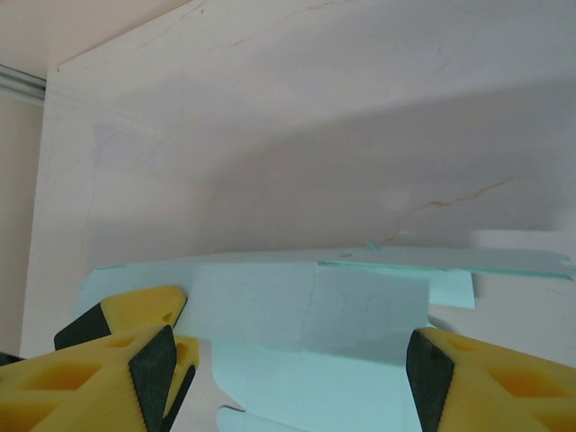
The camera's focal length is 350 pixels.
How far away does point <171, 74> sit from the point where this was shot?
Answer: 41.1 cm, roughly.
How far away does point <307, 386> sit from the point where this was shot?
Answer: 27.6 cm, roughly.
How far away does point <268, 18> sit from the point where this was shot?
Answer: 33.1 cm, roughly.
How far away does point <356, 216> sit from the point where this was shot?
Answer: 26.5 cm, roughly.
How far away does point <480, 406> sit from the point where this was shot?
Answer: 6.1 cm, roughly.
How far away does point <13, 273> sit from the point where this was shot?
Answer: 62.9 cm, roughly.
